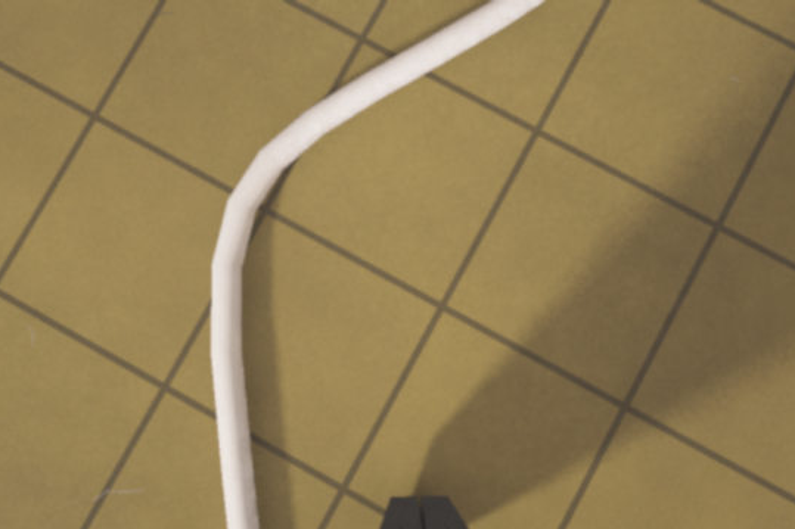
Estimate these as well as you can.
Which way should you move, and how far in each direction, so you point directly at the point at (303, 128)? Just 2.2 cm left and 6.8 cm up.
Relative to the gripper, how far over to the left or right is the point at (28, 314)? 7.7 cm left, more or less.
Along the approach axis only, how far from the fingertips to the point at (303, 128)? Estimated 3.1 cm.
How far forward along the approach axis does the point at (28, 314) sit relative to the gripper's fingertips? About 2.2 cm, forward only.
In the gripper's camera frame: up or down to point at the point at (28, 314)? It's up.
